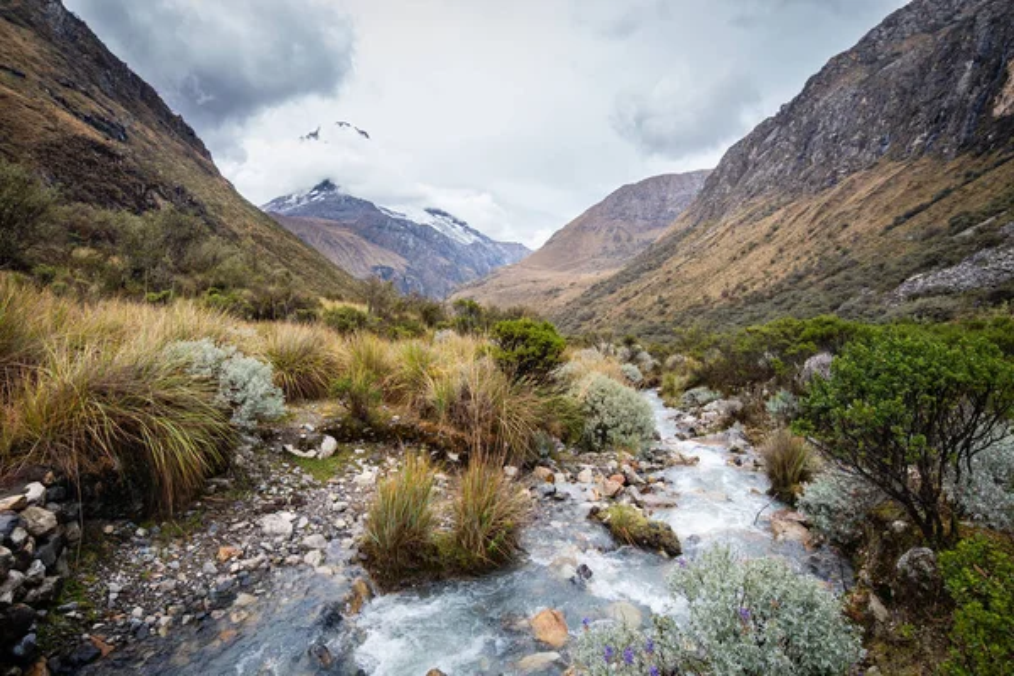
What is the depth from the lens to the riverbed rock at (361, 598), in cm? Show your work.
Opposite edges: (367, 581), (347, 611)
Real size across the line of sight ≈ 30.7 cm
Size in pixels = √((367 - 347)² + (611 - 581)²) = 36 px
Focal length ≈ 420 px
Distance = focal length · real size / size in pixels = 420 · 30.7 / 36 = 358.2 cm
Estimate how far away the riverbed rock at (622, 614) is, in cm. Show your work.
Opposite edges: (608, 606), (642, 621)
Real size across the line of sight ≈ 32.3 cm
Size in pixels = √((642 - 608)² + (621 - 606)²) = 37 px
Distance = focal length · real size / size in pixels = 420 · 32.3 / 37 = 366.6 cm
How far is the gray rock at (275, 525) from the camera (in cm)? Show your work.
Opposite edges: (260, 525), (293, 525)
Real size across the line of sight ≈ 31.5 cm
Size in pixels = 293 - 260 = 33 px
Distance = focal length · real size / size in pixels = 420 · 31.5 / 33 = 400.9 cm
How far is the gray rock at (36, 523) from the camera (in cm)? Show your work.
Opposite edges: (29, 506), (45, 535)
Real size across the line of sight ≈ 22.3 cm
Size in pixels = √((45 - 29)² + (535 - 506)²) = 33 px
Distance = focal length · real size / size in pixels = 420 · 22.3 / 33 = 283.8 cm
